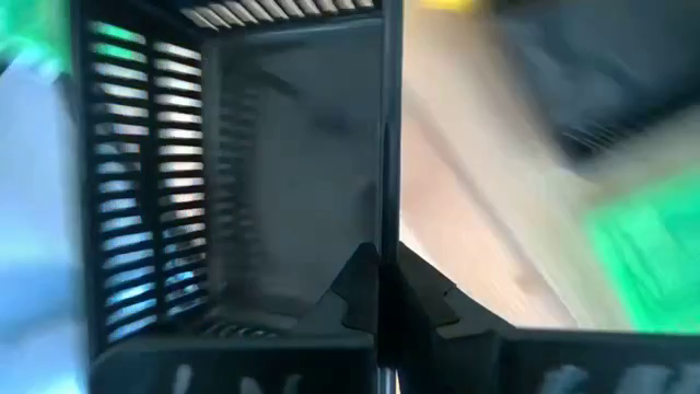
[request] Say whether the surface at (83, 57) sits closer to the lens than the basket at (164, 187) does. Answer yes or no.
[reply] Yes.
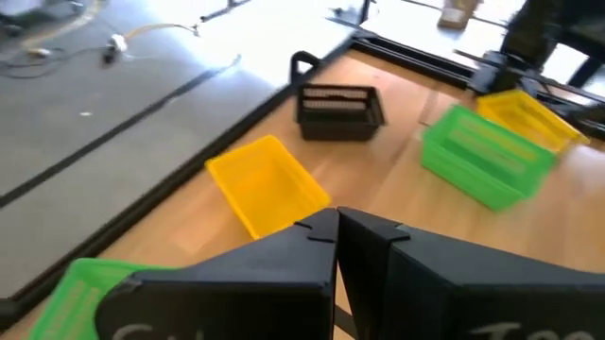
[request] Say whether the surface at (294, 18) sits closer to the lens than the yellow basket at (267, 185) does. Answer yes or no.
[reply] No.
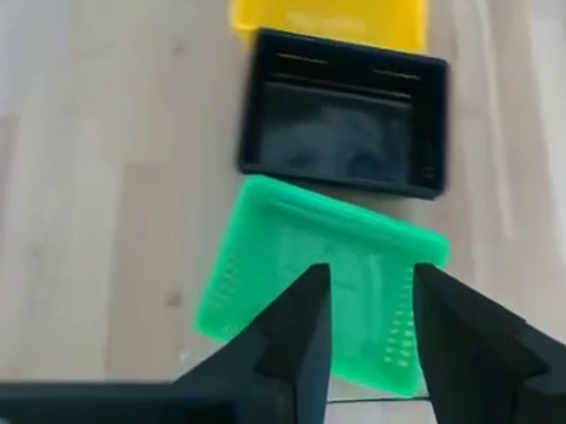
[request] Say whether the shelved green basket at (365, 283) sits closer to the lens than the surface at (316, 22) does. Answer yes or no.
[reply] Yes.
